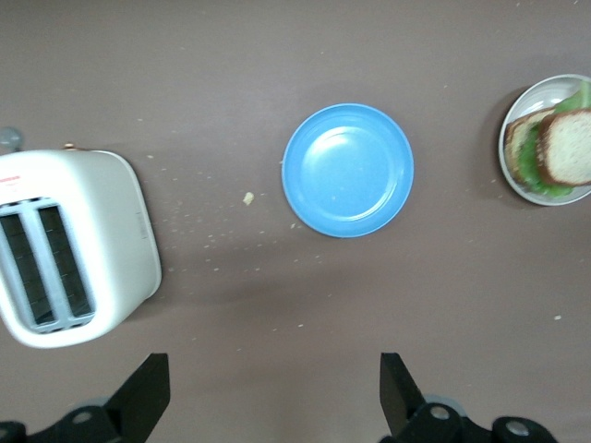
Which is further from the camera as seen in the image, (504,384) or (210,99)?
(504,384)

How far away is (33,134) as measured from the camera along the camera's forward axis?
20.23 inches

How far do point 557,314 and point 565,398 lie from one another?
166 mm

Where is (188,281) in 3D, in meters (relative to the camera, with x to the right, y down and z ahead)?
(-0.174, 0.090, 0.566)

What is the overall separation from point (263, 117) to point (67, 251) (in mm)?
313

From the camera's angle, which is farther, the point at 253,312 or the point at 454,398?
the point at 454,398

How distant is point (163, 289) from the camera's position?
566 mm

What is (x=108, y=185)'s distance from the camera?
17.08 inches

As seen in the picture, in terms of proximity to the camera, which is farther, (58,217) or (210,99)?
(210,99)

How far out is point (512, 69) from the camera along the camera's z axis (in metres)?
0.55

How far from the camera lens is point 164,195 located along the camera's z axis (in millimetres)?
542

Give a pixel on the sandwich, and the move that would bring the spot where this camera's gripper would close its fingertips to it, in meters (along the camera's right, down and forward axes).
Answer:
(565,147), offset (0.391, -0.174, 0.341)

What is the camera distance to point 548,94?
554 millimetres

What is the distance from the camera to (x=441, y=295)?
602 millimetres

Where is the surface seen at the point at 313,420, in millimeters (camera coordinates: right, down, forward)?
(26, 341, 622)

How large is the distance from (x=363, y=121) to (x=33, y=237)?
0.45m

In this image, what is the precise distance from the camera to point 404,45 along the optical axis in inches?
21.02

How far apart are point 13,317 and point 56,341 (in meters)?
0.05
